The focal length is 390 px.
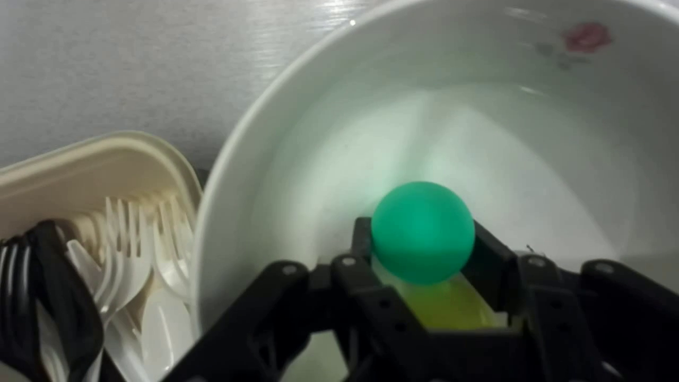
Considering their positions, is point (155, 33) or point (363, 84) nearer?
point (363, 84)

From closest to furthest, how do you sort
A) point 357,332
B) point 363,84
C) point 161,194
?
point 357,332 < point 363,84 < point 161,194

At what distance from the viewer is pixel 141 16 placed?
182 millimetres

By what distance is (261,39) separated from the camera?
17.9 cm

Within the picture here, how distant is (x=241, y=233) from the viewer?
0.130 m

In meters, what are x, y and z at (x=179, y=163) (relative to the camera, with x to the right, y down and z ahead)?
(-0.060, -0.010, 0.143)

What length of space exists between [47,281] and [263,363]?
15.3 cm

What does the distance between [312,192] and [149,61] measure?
0.343ft

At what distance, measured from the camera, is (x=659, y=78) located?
0.366 ft

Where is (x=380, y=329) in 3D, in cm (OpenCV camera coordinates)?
(0.9, 3.1, 8.8)

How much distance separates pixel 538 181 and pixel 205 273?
0.132 meters

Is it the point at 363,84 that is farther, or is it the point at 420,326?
the point at 363,84

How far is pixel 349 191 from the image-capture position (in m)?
0.165

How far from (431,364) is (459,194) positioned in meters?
0.103

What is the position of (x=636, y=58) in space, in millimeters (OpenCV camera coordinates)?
(83, -38, 110)

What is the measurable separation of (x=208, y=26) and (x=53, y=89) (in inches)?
3.30

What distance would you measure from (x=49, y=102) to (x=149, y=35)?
6.2 centimetres

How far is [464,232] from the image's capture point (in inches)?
5.63

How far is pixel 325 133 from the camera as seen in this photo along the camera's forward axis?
0.461 ft

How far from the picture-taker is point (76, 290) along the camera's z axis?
0.597ft

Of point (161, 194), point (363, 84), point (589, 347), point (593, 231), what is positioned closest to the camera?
point (589, 347)

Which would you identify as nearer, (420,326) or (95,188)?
(420,326)

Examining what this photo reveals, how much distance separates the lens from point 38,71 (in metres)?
0.190
